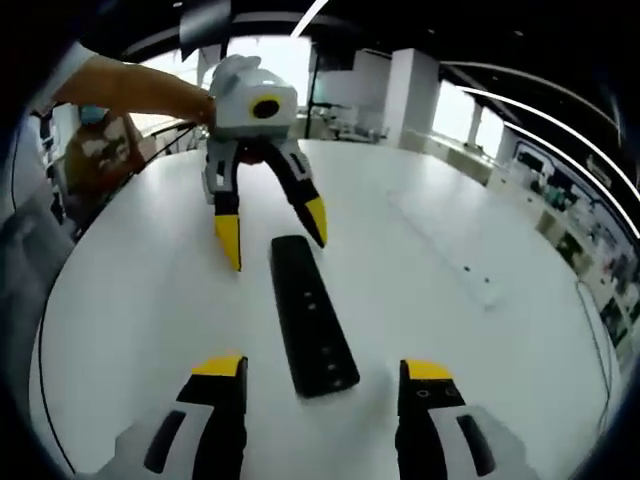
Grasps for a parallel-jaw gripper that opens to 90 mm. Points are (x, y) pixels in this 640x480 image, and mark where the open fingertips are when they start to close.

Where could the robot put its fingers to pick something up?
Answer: [[255, 304], [347, 294]]

